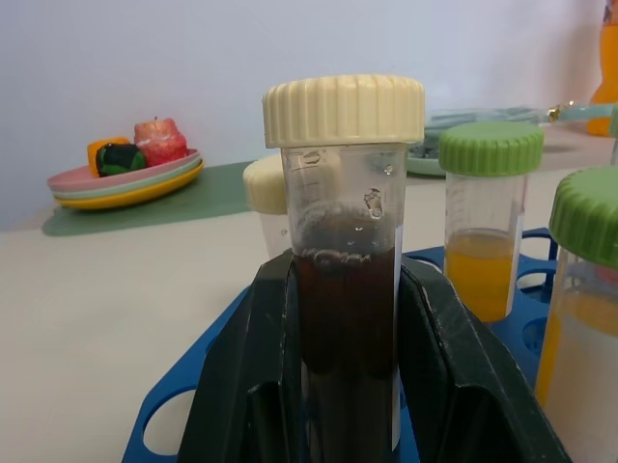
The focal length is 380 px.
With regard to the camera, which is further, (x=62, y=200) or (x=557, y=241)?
(x=62, y=200)

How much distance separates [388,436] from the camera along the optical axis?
0.090 m

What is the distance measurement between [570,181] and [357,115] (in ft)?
0.179

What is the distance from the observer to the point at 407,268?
0.084 m

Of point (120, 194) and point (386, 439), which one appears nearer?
point (386, 439)

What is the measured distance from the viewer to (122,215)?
0.464m

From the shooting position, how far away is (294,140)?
75 mm

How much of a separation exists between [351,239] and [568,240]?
0.155 ft

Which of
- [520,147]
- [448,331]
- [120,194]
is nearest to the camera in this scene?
[448,331]

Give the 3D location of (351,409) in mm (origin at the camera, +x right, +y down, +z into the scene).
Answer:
(10, 40, 85)

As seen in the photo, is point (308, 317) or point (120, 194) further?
point (120, 194)

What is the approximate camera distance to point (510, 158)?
0.124m

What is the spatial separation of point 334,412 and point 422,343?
31mm

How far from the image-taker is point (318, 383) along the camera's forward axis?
8.6 centimetres

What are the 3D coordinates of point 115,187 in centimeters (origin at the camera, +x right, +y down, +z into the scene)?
(-22.6, -5.3, 44.7)

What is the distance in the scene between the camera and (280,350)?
6.1 cm

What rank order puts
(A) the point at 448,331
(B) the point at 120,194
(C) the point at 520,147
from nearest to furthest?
(A) the point at 448,331 → (C) the point at 520,147 → (B) the point at 120,194

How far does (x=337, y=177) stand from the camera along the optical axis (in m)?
0.076

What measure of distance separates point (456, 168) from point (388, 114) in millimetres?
69

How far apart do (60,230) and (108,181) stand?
8.3cm

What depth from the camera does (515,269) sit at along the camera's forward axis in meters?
0.150

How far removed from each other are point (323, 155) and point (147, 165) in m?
0.507

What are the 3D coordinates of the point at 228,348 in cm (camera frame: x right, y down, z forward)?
(-1.3, 1.9, 6.3)
